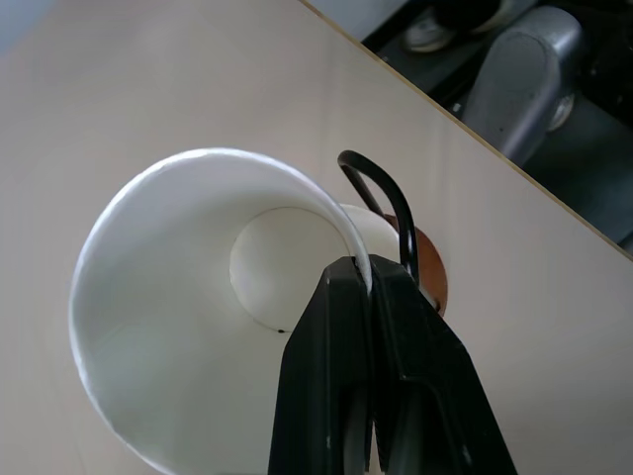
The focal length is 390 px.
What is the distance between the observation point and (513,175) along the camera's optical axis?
9.81 inches

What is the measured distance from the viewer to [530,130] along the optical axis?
0.493m

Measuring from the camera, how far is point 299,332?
6.8 centimetres

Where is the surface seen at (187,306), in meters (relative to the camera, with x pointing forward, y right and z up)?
(0.129, -0.043, -0.022)

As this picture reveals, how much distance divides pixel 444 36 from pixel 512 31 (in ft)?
1.783

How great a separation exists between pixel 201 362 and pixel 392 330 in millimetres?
76

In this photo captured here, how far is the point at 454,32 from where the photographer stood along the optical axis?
90.0cm

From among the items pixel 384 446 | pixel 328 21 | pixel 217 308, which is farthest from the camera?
pixel 328 21

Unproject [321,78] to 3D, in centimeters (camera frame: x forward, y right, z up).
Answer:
(31.5, 0.4, 13.0)

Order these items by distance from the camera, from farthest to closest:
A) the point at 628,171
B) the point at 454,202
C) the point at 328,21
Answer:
the point at 628,171 > the point at 328,21 > the point at 454,202

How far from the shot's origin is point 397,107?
28.7cm

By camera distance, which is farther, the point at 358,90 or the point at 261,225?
the point at 358,90

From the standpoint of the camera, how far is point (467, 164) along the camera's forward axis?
26.0 centimetres

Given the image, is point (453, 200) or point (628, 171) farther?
point (628, 171)

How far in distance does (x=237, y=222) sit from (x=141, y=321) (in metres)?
0.054

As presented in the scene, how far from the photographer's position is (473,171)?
0.258 meters

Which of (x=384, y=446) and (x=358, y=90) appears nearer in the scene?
(x=384, y=446)

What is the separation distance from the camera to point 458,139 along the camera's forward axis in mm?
267

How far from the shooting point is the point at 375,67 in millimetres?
301

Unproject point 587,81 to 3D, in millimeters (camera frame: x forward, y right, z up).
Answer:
(405, 286, 167)

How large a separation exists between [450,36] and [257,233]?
3.111ft
